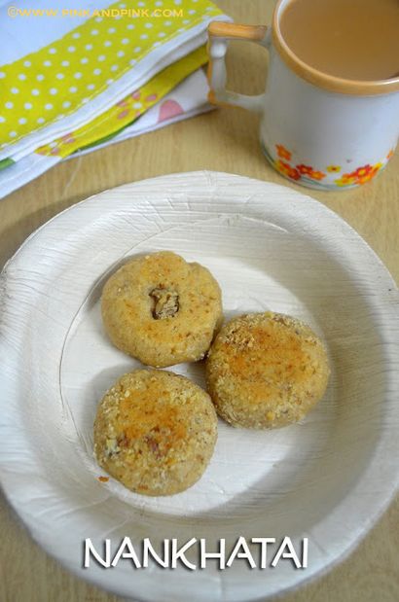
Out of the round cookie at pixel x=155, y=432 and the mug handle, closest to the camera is the round cookie.
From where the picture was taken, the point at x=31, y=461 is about 35.3 cm away.
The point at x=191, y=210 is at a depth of 41.3 cm.
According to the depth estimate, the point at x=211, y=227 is 41.6 cm from the camera.
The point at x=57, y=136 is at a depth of 44.5 cm.
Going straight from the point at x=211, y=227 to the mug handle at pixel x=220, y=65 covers 8.1 cm.
